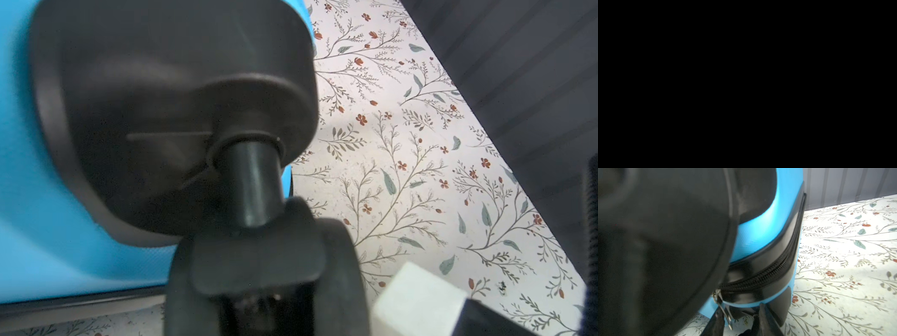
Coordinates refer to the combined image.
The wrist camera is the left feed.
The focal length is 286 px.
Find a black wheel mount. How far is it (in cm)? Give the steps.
Location: (149, 104)
Opposite edges: (39, 117), (317, 90)
Apparent size = √((317 - 39)² + (117 - 90)²) = 279 px
True size ≈ 6.3 cm
Depth = focal length · true size / apparent size = 286 · 6.3 / 279 = 6.5 cm
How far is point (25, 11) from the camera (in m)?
0.063
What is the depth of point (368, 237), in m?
0.325
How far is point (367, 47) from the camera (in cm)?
45.7
